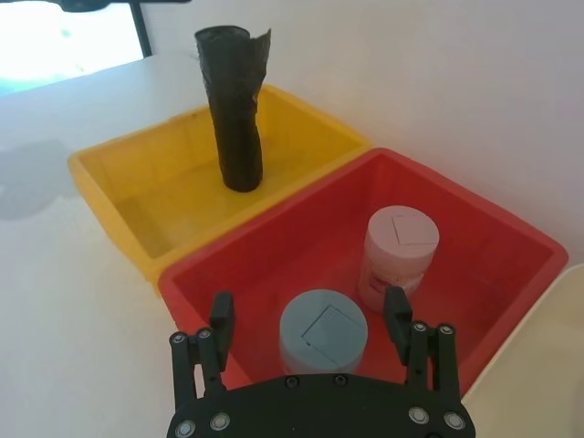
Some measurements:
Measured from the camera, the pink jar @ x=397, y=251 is 24.2 centimeters away.
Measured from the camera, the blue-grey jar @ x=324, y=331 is 20.0 centimeters away.
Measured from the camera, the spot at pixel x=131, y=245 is 26.1 centimeters away.
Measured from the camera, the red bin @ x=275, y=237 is 29.7 centimeters away.
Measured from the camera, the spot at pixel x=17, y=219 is 37.3 centimeters away.
